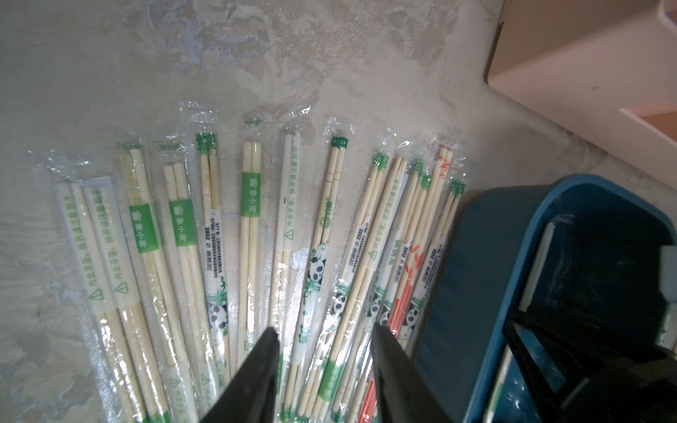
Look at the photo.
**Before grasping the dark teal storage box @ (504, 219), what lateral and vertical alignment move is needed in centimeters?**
11.3 right, then 1.2 up

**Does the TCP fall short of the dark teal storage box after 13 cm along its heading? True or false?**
false

